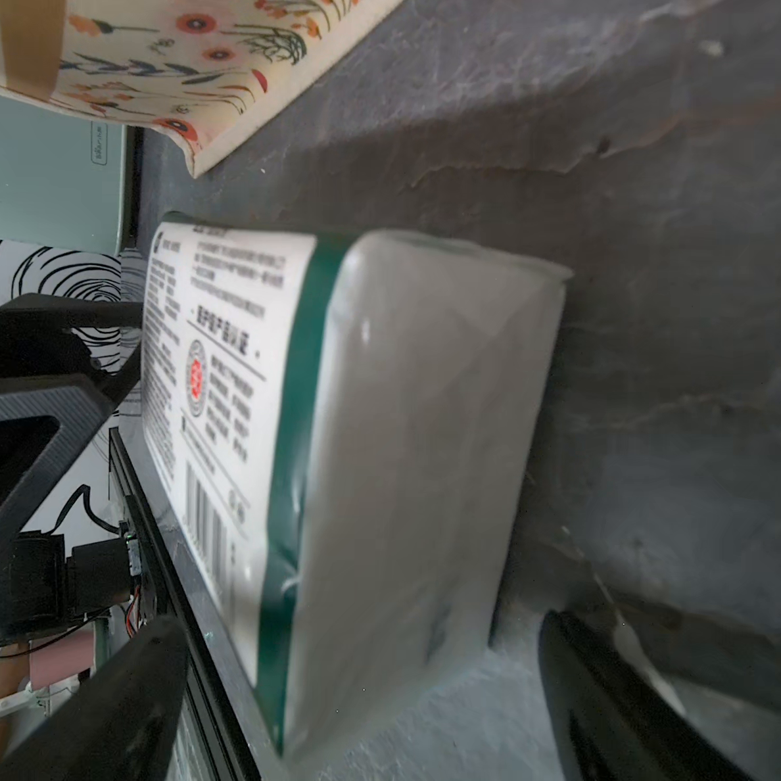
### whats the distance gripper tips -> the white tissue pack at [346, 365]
6.2 cm

